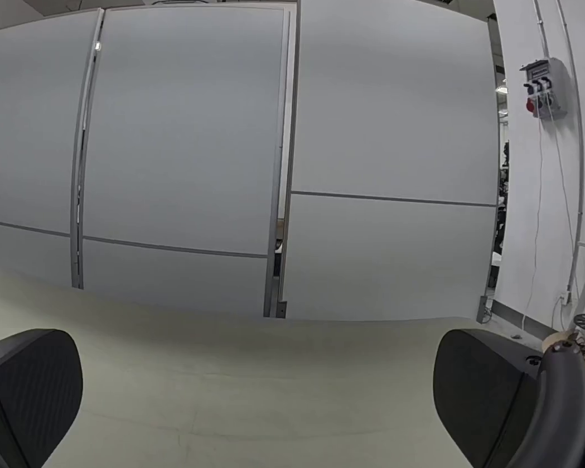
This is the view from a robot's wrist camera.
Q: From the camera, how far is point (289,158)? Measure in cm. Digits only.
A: 141.1
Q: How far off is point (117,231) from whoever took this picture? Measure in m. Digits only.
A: 1.374
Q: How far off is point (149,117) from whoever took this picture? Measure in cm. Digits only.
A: 130.9
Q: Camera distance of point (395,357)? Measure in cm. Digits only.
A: 85.9
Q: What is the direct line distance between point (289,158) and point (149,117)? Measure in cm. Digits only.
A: 69.2
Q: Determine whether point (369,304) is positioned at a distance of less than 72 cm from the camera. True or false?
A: False.
